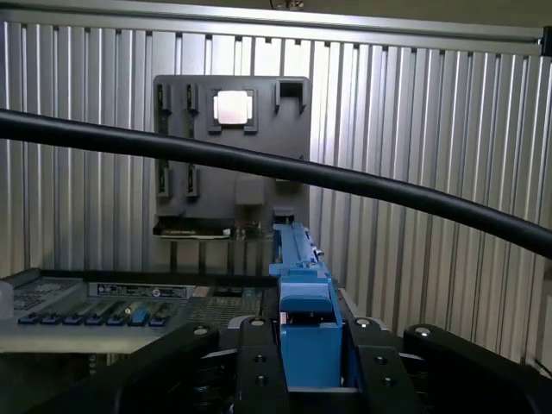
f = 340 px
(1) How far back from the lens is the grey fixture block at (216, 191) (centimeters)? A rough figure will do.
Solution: ~45 cm
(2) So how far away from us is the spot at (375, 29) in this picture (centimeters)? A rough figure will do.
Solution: ~47 cm
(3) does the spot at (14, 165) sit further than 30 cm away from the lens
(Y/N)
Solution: Y
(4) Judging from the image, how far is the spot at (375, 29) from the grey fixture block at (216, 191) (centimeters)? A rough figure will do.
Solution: ~31 cm
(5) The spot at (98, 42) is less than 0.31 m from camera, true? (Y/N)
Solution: N
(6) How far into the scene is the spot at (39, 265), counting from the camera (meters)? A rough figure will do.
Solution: ~0.46 m
